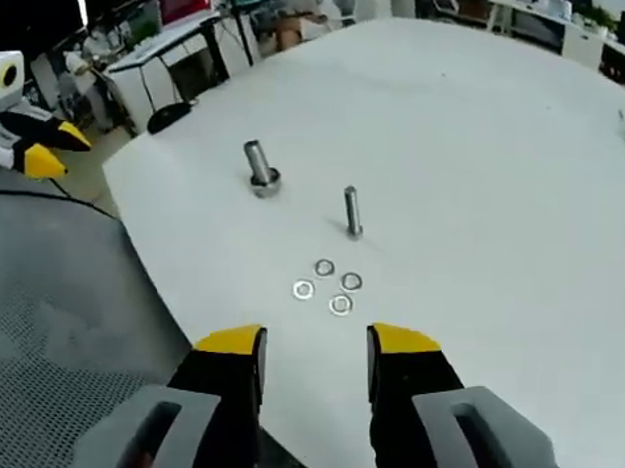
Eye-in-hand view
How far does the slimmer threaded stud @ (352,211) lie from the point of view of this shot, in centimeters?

The camera is 23.7 cm from the slimmer threaded stud @ (352,211).

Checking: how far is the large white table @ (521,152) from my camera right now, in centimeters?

Around 29.2 cm.

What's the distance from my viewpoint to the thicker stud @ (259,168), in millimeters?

The camera is 295 mm from the thicker stud @ (259,168).

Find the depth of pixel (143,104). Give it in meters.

It's 1.660 m away.

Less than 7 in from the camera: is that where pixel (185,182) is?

nope

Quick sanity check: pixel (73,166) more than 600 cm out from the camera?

nope

